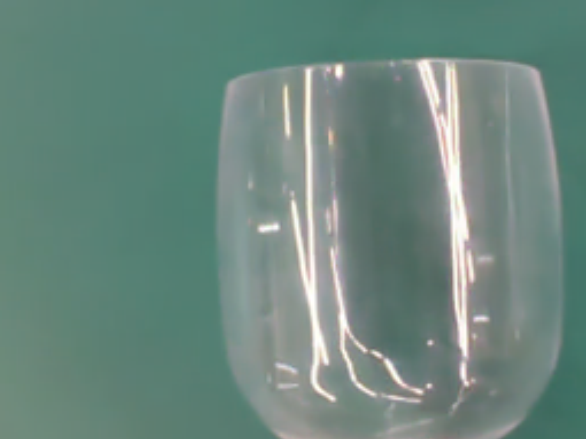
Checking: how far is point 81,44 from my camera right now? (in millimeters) 321 mm
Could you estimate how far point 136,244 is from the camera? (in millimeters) 319 mm
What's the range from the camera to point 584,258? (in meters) 0.291 m
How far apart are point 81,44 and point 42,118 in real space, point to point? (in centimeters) 2.5 cm
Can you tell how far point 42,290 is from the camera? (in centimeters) 32.5 cm
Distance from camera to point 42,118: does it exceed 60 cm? no
